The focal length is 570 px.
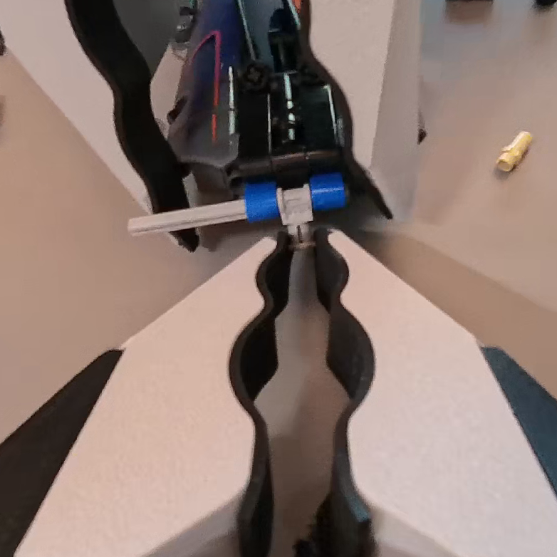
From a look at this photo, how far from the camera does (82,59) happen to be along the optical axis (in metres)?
0.125

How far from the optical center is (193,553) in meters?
0.066

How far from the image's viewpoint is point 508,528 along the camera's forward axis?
65 millimetres

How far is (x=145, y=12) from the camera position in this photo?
0.150 m
